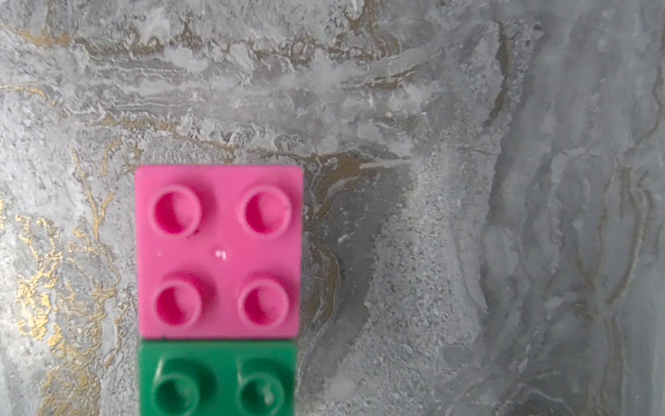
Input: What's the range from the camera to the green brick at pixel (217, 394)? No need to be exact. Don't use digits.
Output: eight centimetres
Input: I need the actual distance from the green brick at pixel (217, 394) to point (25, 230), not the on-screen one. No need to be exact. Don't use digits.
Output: twelve centimetres
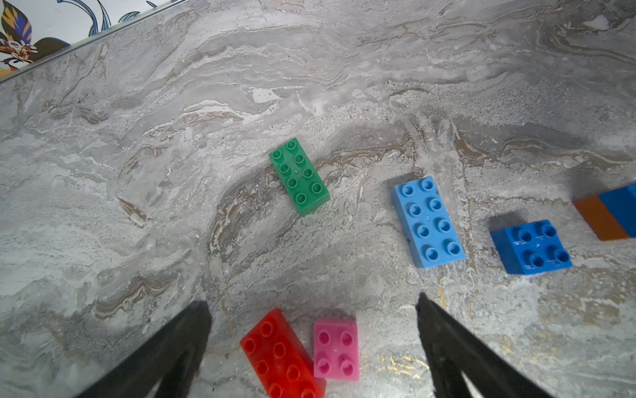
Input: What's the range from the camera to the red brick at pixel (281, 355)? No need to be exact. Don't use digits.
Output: sixteen centimetres
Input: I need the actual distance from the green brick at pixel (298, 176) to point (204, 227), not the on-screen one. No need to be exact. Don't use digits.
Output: eleven centimetres
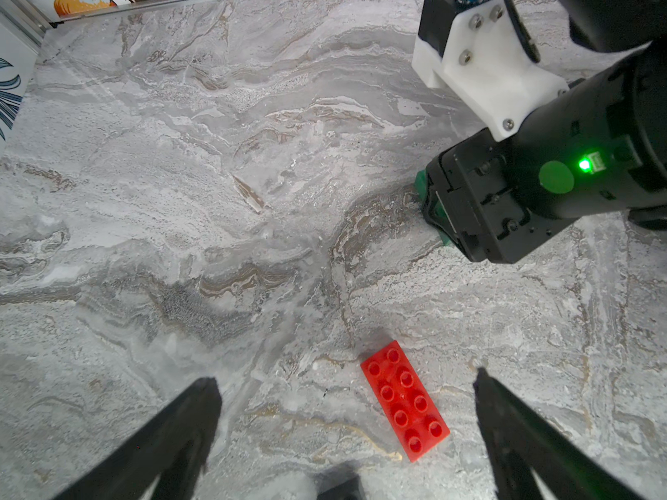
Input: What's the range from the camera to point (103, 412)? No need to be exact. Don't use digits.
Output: twenty-four centimetres
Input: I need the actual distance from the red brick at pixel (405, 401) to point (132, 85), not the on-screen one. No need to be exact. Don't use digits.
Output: forty-four centimetres
